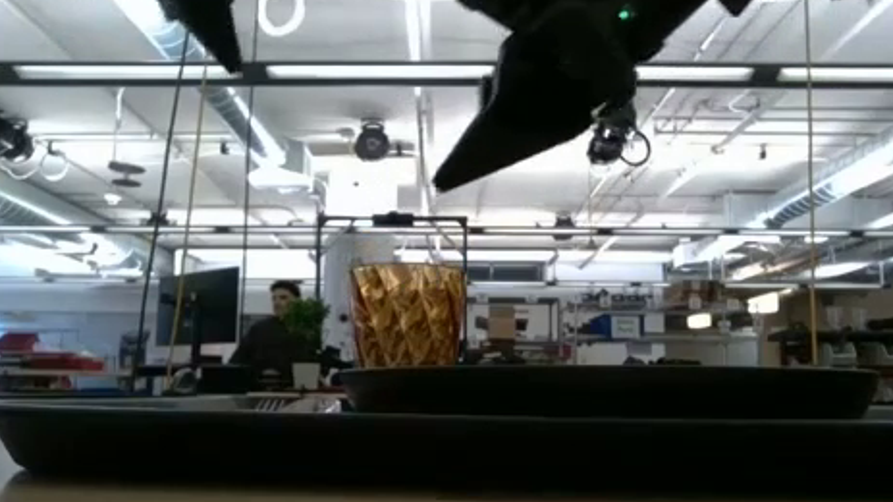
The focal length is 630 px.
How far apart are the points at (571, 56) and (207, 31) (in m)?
0.250
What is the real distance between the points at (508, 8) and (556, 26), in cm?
10.1
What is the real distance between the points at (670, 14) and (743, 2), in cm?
5.4
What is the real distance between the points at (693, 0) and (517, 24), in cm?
9.9
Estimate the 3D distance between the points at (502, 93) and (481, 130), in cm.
2.2
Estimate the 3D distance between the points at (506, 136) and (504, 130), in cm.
0.3
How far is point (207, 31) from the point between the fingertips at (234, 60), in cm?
2.3
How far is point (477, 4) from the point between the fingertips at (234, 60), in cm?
16.5
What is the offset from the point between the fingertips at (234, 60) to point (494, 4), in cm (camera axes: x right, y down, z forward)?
16.9, -1.3, -5.0
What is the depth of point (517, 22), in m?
0.378
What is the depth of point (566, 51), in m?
0.286
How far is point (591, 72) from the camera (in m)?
0.284
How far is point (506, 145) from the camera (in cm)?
35.1
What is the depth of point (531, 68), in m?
0.326
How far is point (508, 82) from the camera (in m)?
0.339
